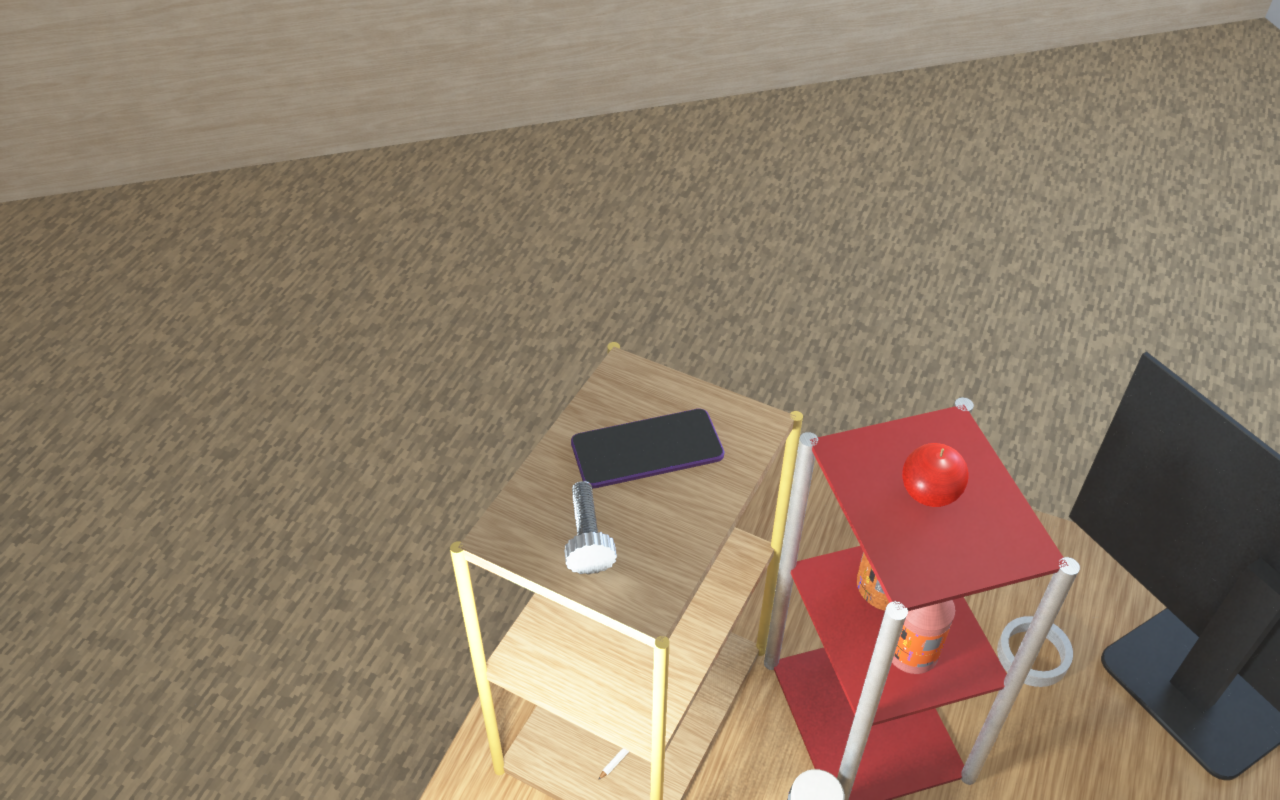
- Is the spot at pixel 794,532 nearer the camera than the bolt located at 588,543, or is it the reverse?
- the bolt located at 588,543
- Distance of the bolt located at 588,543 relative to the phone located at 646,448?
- 0.16 m
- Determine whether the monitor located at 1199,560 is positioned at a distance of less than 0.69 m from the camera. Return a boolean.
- false
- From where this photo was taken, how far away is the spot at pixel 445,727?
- 2.42 m
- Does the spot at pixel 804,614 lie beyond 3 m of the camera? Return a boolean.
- false
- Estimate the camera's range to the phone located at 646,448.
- 1.21 m
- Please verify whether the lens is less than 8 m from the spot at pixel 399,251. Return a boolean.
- true
